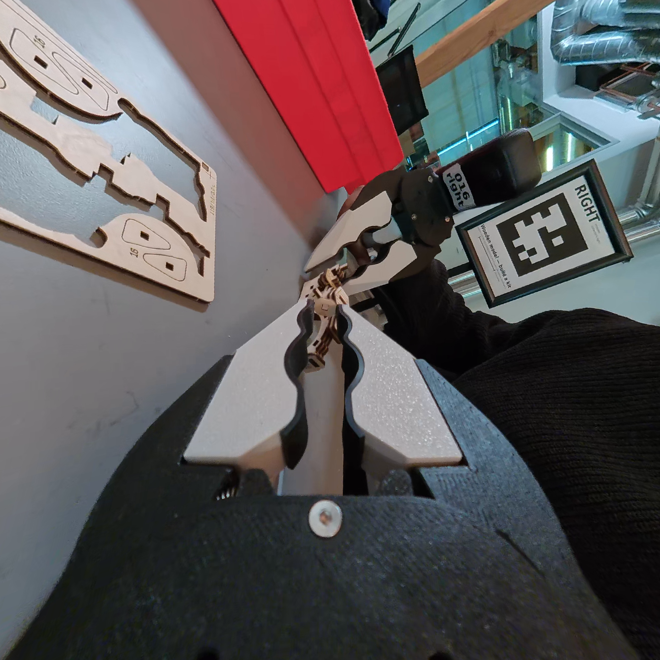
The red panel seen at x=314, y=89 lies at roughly 27.8 centimeters from the camera.
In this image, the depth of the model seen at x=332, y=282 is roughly 18.4 centimeters.
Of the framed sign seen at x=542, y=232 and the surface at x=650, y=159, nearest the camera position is the framed sign seen at x=542, y=232.
